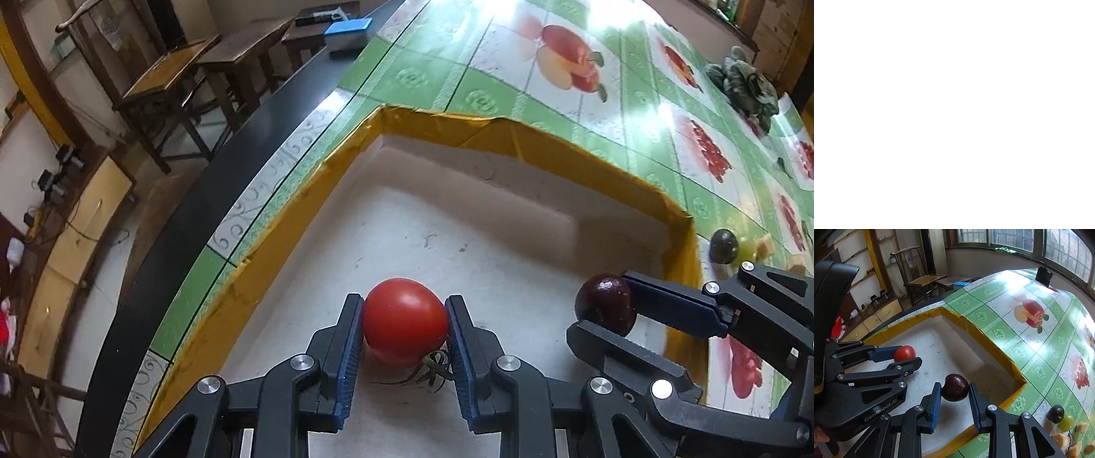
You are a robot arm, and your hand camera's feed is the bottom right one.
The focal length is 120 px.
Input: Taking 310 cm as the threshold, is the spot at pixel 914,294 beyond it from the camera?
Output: Nope
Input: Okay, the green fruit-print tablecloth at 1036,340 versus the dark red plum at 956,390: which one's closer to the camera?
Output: dark red plum
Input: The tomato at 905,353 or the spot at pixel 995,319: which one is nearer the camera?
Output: tomato at 905,353
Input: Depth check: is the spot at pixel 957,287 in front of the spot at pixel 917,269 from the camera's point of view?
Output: Yep
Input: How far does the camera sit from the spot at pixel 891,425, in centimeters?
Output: 5.4
